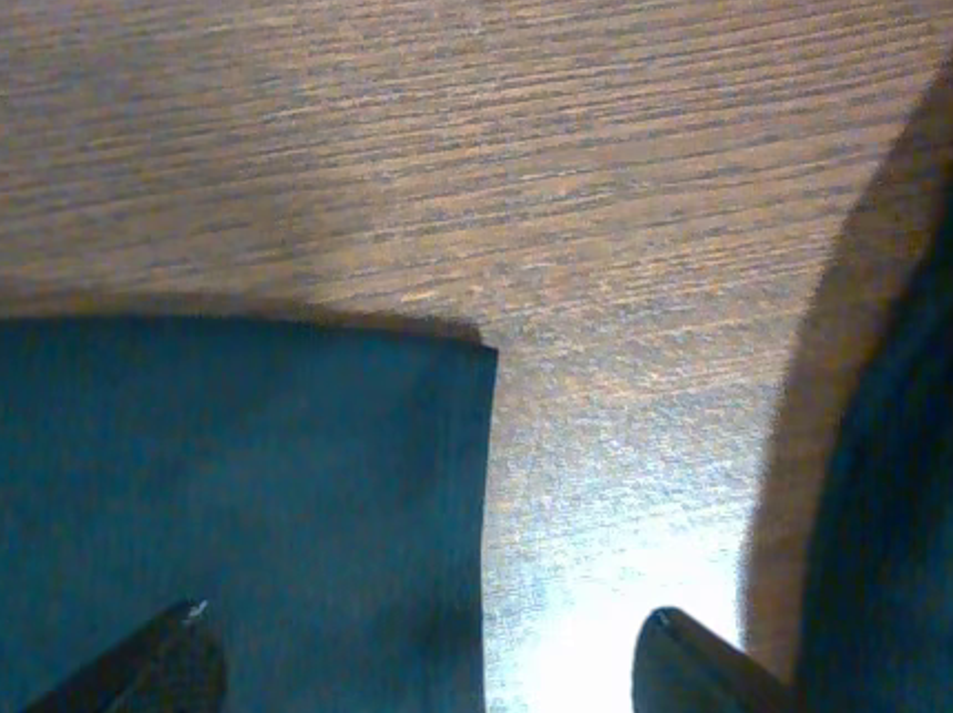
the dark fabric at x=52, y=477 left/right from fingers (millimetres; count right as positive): -88
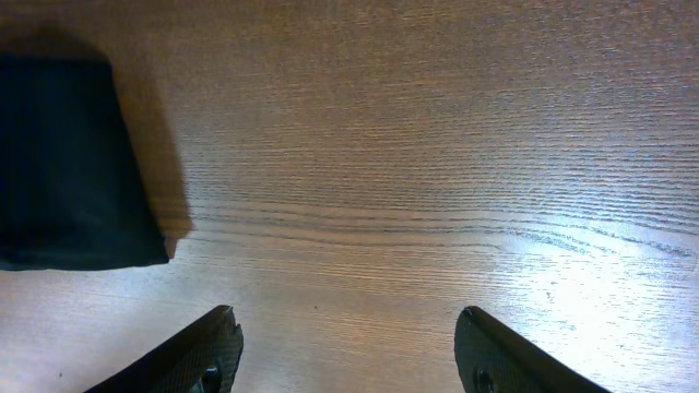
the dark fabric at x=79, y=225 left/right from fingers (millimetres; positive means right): -195
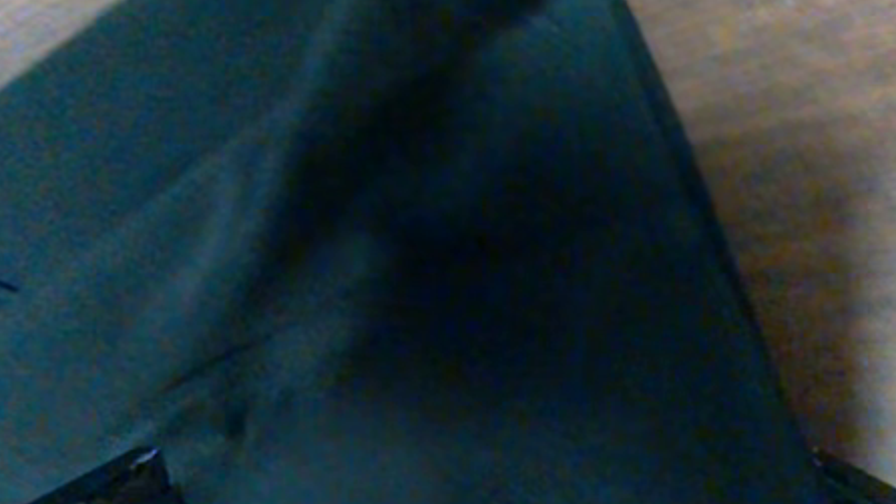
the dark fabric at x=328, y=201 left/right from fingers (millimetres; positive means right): -28
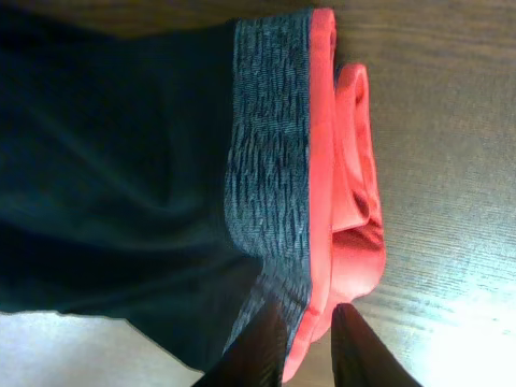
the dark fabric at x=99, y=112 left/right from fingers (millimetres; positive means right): -123
